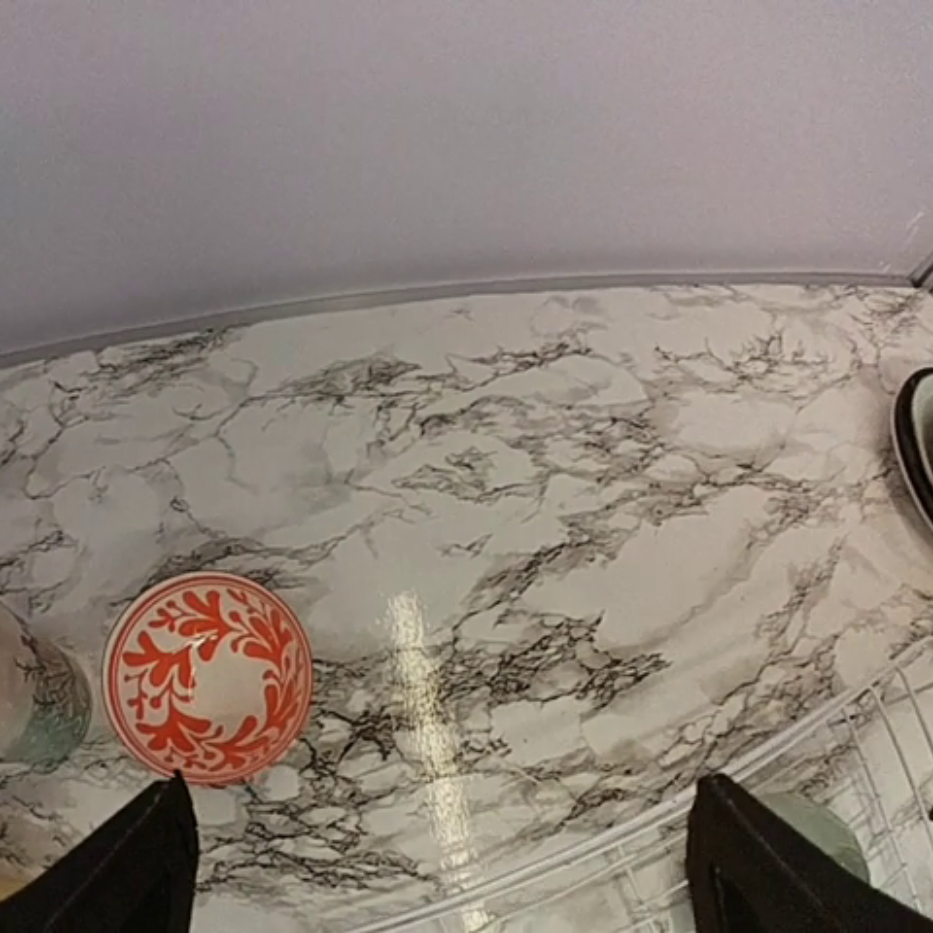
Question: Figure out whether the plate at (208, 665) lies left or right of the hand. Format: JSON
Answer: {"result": "left"}

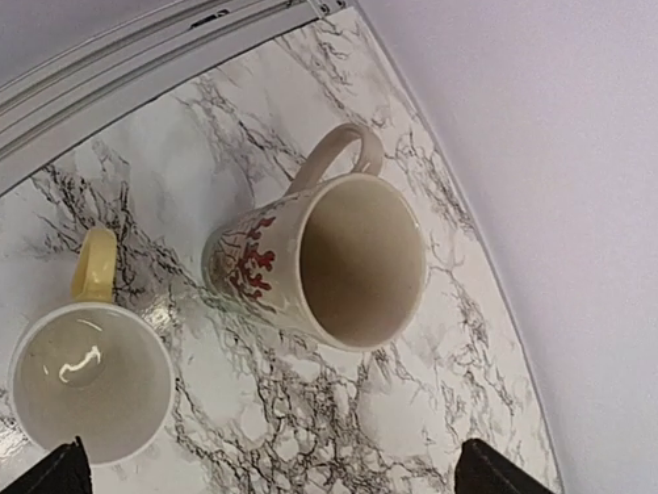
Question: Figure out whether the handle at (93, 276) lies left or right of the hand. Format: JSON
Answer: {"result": "left"}

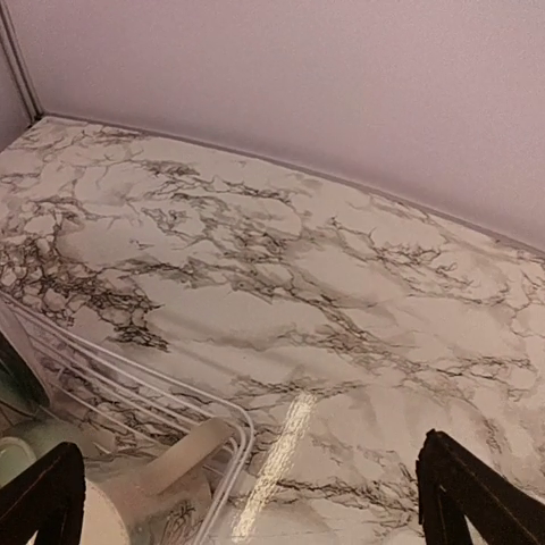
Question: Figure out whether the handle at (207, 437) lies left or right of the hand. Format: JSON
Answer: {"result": "left"}

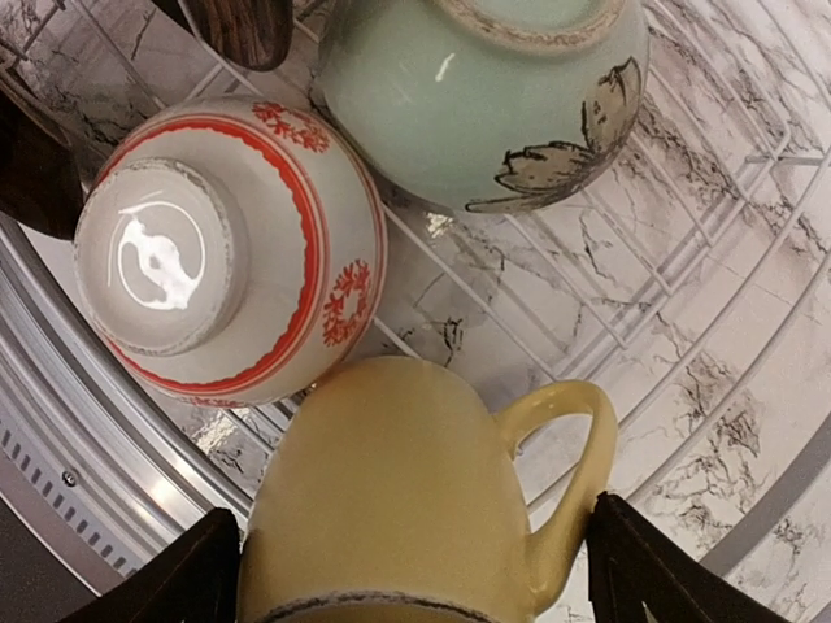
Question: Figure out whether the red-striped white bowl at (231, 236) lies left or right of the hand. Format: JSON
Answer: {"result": "left"}

